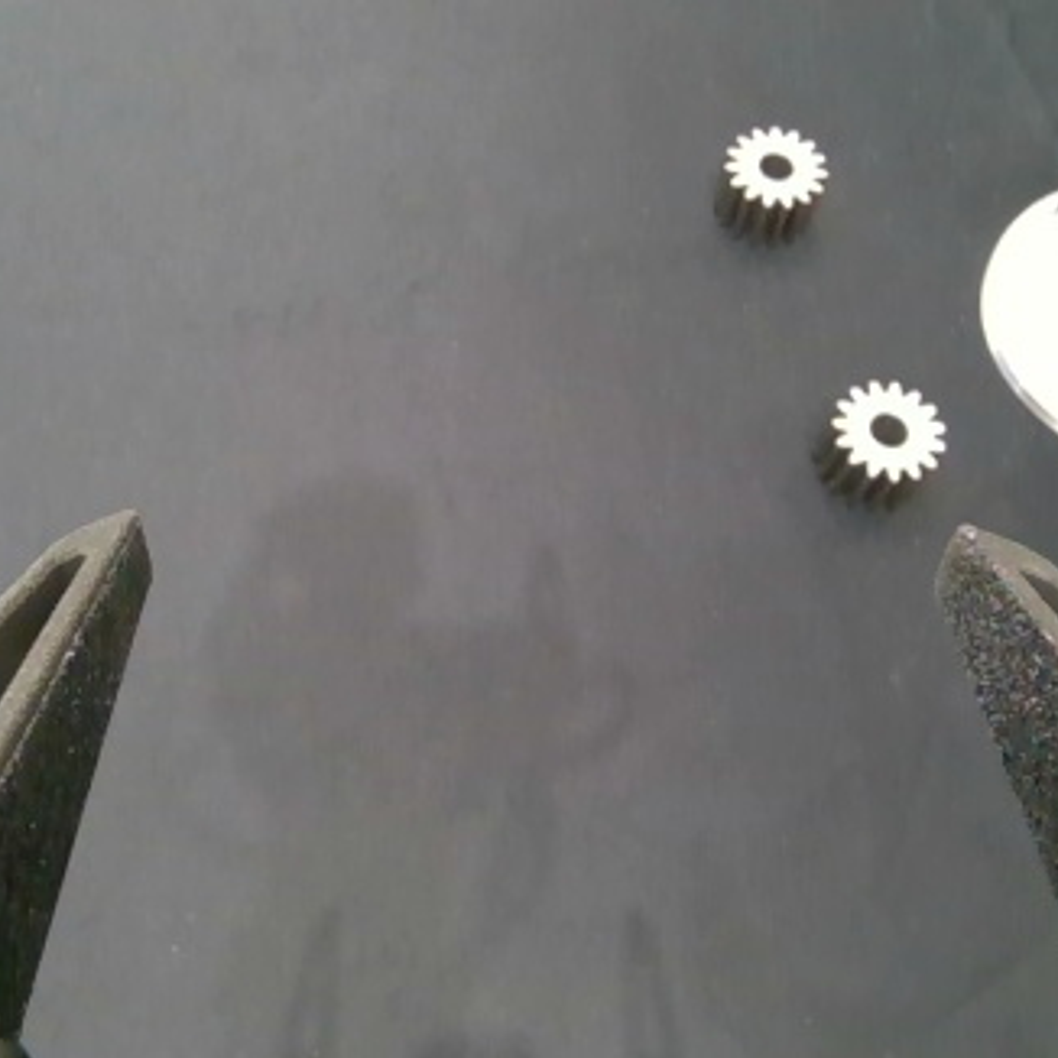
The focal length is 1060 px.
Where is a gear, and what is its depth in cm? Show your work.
Pixel: (770, 183)
Edges: (756, 239), (787, 130)
Span in pixels = sqrt((787 - 756)**2 + (239 - 130)**2) = 113 px
Physical span ~ 4.7 cm
Distance = focal length * physical span / span in pixels = 1060 * 4.7 / 113 = 44.1 cm
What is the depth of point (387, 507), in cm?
41.0
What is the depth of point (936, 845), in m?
0.367
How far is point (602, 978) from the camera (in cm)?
35.1
